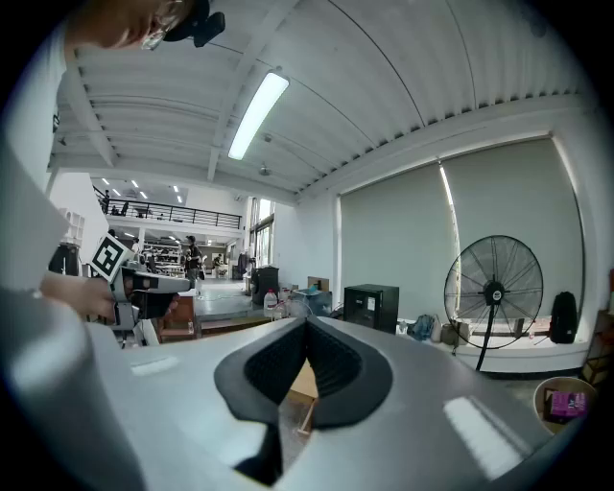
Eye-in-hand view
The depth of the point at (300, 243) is 3.270 m.
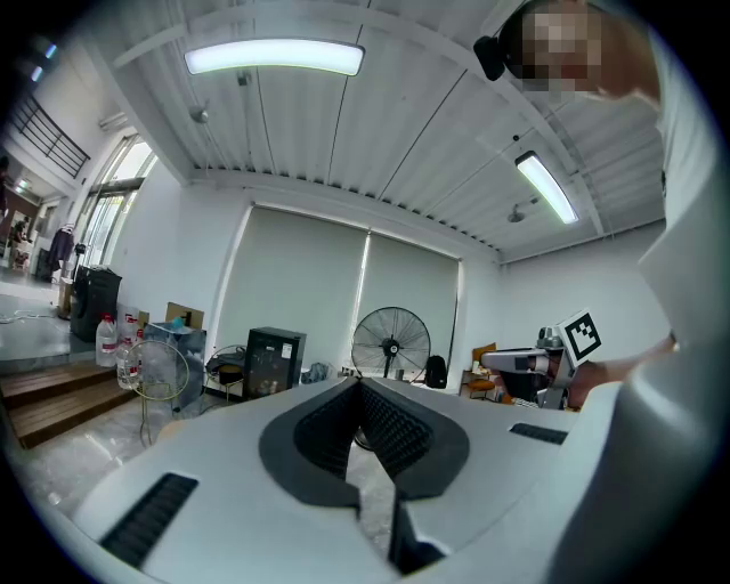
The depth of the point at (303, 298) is 2.158 m.
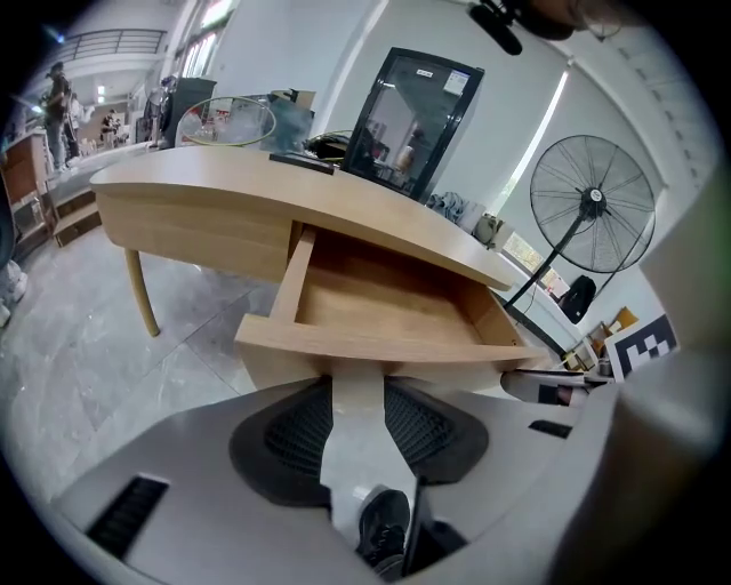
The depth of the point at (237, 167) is 0.196 m.
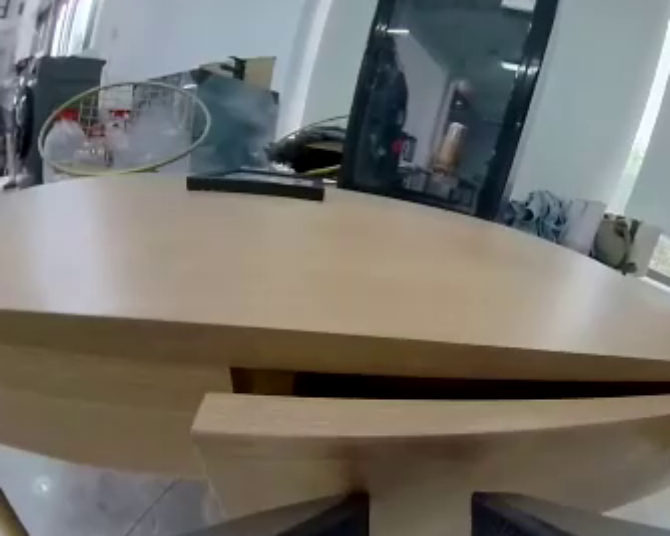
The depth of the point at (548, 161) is 1.261 m.
